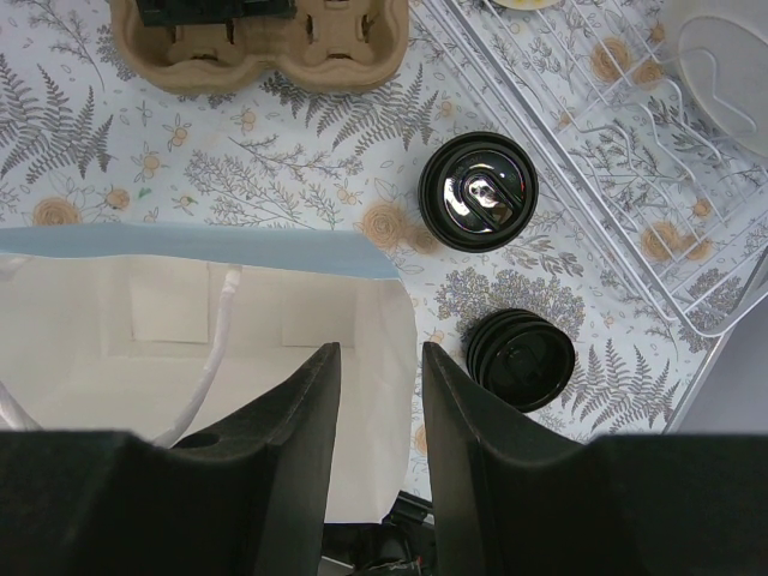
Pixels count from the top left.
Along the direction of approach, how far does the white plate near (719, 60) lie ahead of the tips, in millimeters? 279 mm
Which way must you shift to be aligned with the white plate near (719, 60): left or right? Right
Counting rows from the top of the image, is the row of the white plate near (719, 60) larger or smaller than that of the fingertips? Smaller
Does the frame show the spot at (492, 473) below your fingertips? Yes
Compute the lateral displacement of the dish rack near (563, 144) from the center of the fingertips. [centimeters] Right: 17.1 cm
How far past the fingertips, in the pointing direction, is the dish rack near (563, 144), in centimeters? 31.6 cm
